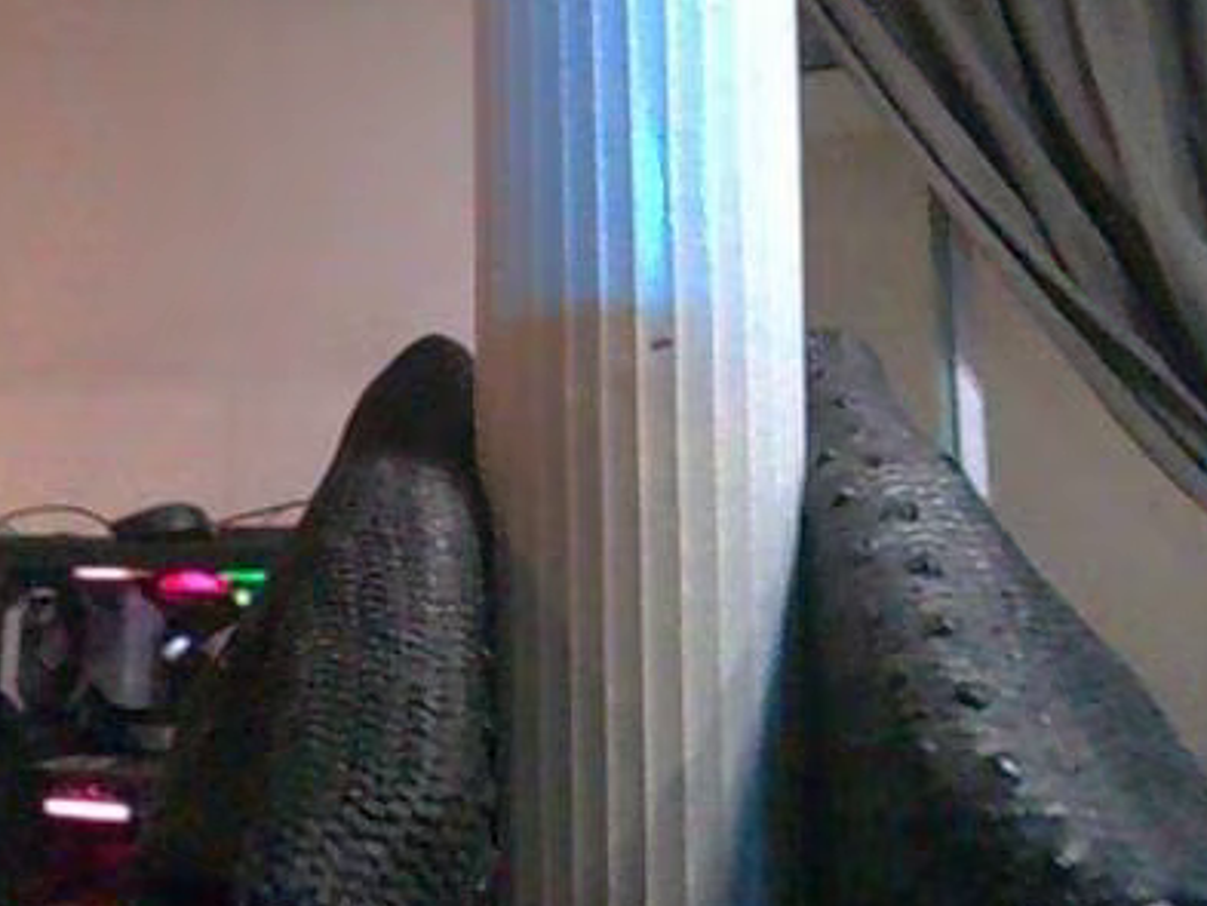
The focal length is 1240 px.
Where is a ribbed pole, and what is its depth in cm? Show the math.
Pixel: (643, 219)
Edge pixels: (480, 310), (800, 310)
Size in the image = 800 - 480 = 320 px
Actual size: about 2.0 cm
Depth = focal length * actual size / size in the image = 1240 * 2.0 / 320 = 7.8 cm
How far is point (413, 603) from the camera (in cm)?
6.6
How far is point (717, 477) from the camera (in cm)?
7.2
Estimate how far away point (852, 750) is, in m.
0.06
